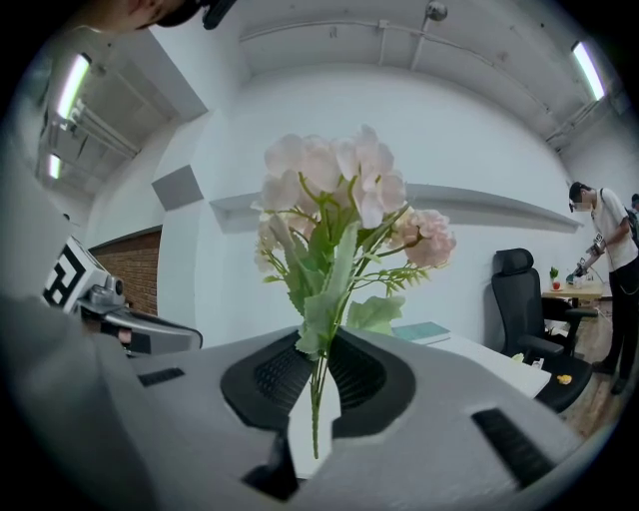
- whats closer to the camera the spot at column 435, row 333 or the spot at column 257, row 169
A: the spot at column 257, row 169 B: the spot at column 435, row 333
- B
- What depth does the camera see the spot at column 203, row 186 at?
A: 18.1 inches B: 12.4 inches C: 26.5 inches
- C
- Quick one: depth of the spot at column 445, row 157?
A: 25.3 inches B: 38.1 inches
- A
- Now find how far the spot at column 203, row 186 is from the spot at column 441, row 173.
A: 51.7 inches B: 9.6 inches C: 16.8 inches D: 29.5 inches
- A
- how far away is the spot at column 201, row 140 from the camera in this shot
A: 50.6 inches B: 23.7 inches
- B
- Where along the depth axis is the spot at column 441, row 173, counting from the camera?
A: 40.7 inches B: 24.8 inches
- B
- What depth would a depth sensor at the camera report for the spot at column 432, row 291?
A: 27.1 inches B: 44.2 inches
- A
